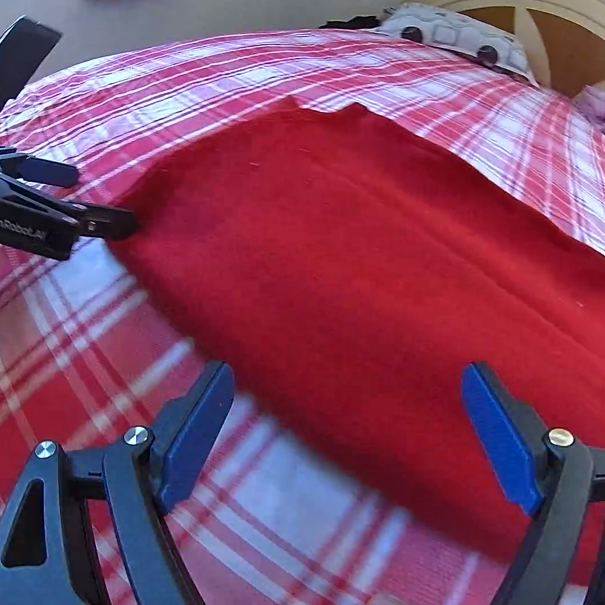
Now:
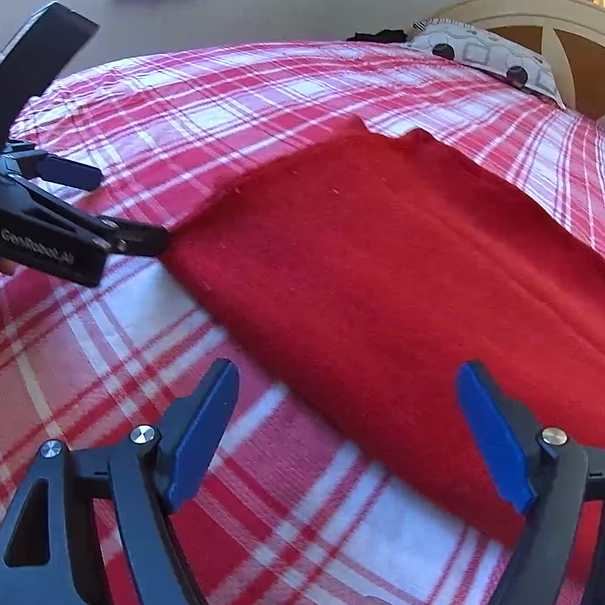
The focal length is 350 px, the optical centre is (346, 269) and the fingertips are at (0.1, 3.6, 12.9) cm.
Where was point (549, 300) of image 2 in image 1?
[478, 262]
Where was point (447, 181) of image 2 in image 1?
[378, 151]
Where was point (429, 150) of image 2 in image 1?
[362, 122]
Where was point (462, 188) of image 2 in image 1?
[393, 157]
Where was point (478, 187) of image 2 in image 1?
[410, 155]
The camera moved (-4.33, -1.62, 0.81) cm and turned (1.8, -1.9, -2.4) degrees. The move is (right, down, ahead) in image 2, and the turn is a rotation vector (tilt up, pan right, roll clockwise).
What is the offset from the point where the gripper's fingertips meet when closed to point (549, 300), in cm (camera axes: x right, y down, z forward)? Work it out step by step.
In image 1: (478, 262)
Lens distortion: too large to triangulate
Estimated depth ≈ 20.9 cm
Right of the camera ≈ 13.8 cm
Down from the camera ≈ 2.1 cm
Offset = (right, down, depth) − fingertips = (13.8, 2.1, 20.9) − (0.1, 3.6, 12.9) = (13.7, -1.5, 8.0) cm
Between the fingers? no
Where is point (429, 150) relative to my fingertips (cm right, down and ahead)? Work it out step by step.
In image 1: (362, 122)
Lens distortion: small
With the camera's turn undone = (362, 122) rotated by (-1.8, 1.9, 2.4) degrees = (379, 135)
Disparity in x = 379 − 429 = -50 px
Pixels from centre = 379 − 346 = 33 px
Depth = (focal length × move right − pixels from centre × move ahead) ÷ disparity = (350 × (-4.33) − 33 × 0.81) ÷ (-50) = (-1515.5 − 26.73) ÷ (-50) = -1542.23 ÷ (-50) = 30.8 cm
Right of the camera ≈ 7.7 cm
Down from the camera ≈ -11.2 cm
Offset = (right, down, depth) − fingertips = (7.7, -11.2, 30.8) − (0.1, 3.6, 12.9) = (7.6, -14.8, 17.9) cm
Between the fingers? no
